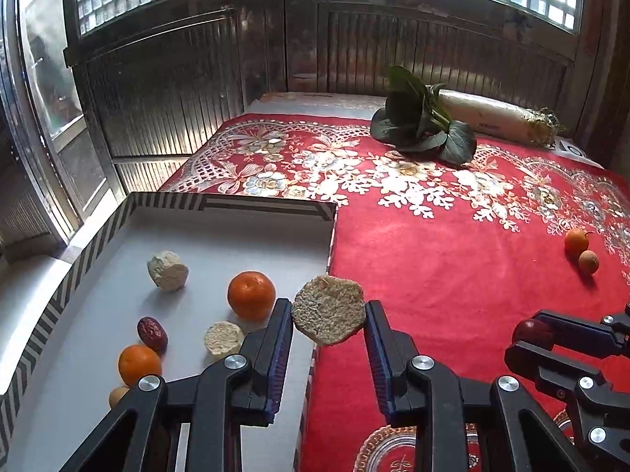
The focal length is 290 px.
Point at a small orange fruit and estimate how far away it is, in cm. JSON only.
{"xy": [250, 294], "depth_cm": 18.3}
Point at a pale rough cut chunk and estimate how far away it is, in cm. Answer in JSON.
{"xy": [329, 307], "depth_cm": 11.3}
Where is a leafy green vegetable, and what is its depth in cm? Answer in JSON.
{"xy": [412, 121], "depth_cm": 37.9}
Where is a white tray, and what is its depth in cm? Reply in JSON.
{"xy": [219, 235], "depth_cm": 25.6}
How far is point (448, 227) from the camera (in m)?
0.275
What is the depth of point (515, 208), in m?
0.301
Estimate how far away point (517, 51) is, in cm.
45.2
